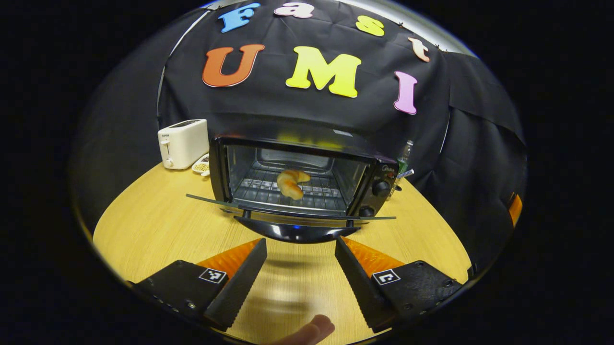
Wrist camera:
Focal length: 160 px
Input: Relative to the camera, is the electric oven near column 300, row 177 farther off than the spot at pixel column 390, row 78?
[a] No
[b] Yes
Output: [a] No
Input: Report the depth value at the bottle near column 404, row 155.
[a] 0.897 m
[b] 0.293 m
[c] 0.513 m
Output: [c] 0.513 m
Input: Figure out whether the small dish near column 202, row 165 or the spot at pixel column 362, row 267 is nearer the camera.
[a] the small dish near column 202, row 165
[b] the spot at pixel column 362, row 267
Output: [b] the spot at pixel column 362, row 267
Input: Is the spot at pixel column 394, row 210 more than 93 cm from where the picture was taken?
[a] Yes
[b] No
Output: [b] No
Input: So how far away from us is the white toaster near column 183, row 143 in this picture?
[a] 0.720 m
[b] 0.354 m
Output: [b] 0.354 m
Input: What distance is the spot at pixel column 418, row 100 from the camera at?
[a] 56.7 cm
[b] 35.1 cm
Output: [a] 56.7 cm
